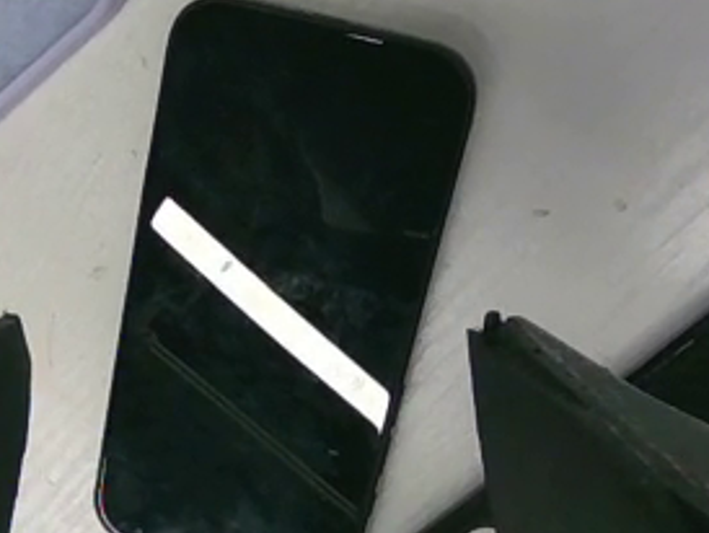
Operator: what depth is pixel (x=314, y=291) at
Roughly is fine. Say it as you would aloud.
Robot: Two hundred thirty-eight millimetres
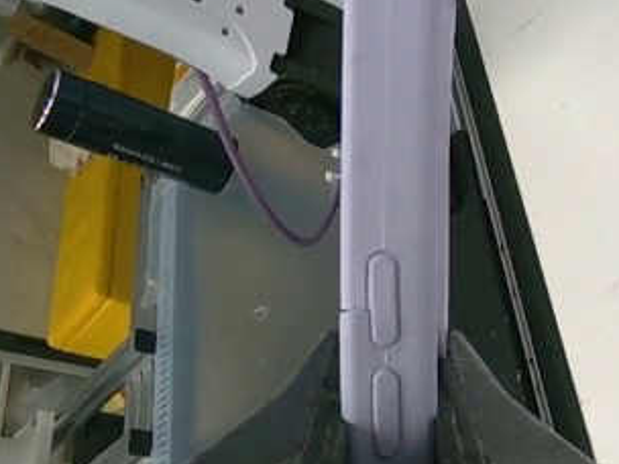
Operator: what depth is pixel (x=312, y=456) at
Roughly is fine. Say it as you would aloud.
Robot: Eighty-five millimetres
